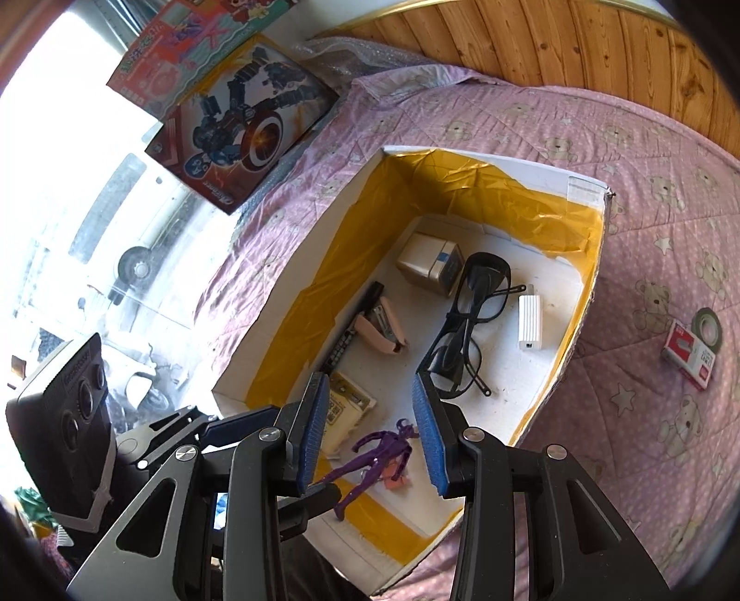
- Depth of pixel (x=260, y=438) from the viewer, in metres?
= 0.076
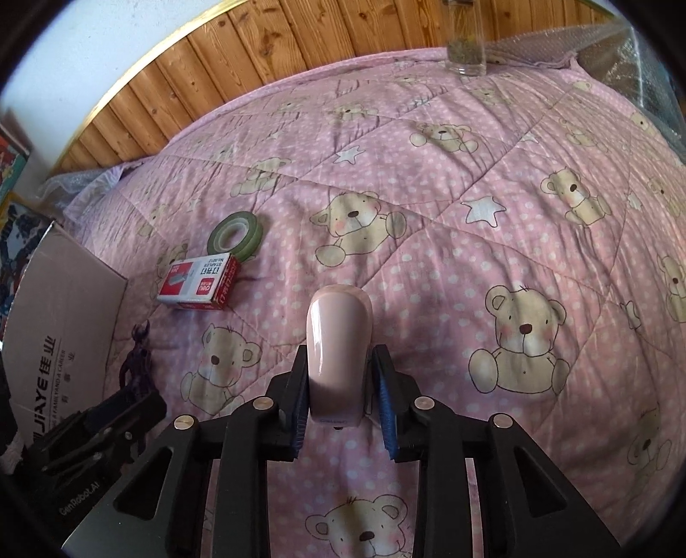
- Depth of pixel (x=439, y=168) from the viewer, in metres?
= 0.174
